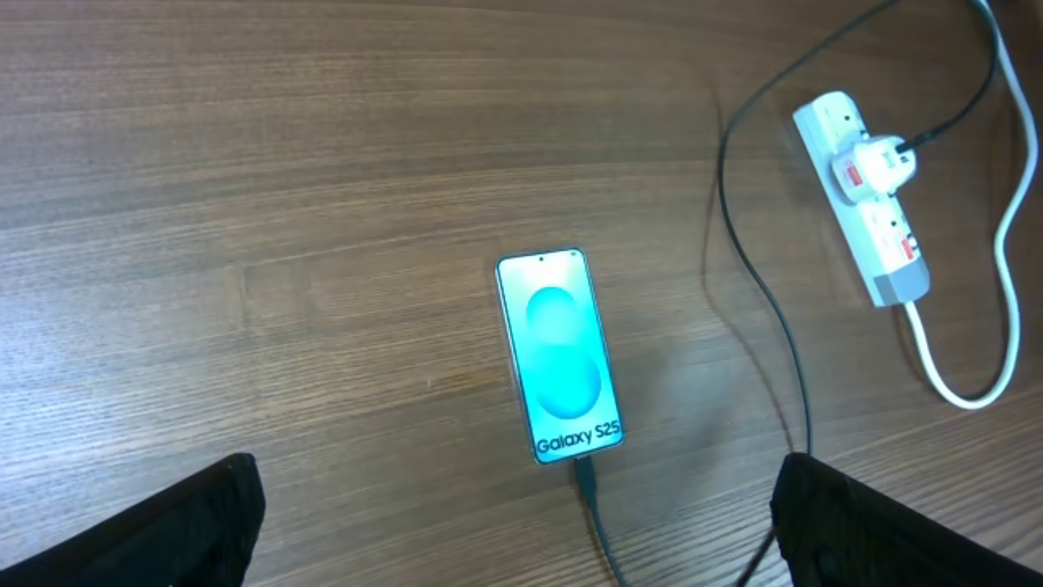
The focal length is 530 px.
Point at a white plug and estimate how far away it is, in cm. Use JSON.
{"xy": [874, 168], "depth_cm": 44.8}
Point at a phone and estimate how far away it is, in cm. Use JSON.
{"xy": [559, 349], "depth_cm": 37.8}
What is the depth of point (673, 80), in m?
0.47
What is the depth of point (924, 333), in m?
0.51
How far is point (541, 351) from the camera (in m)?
0.37
